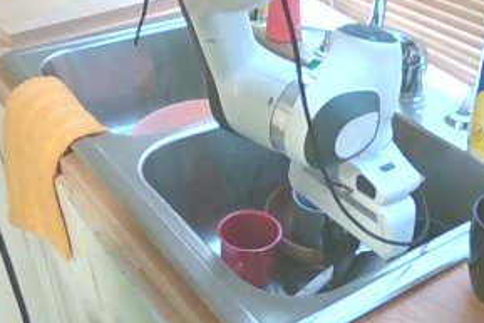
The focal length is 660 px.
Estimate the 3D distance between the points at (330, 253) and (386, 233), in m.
0.14
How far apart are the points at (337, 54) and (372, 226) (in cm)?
21.5
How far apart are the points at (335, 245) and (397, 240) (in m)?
0.12
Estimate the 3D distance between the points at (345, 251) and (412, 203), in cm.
13.7
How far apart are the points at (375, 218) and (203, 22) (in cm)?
30.9
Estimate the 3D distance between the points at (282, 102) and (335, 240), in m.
0.27
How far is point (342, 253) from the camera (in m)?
0.86
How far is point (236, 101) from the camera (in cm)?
69.2
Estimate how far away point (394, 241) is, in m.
0.77
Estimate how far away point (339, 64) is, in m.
0.67
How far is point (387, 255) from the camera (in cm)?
77.7
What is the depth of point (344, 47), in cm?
67.7
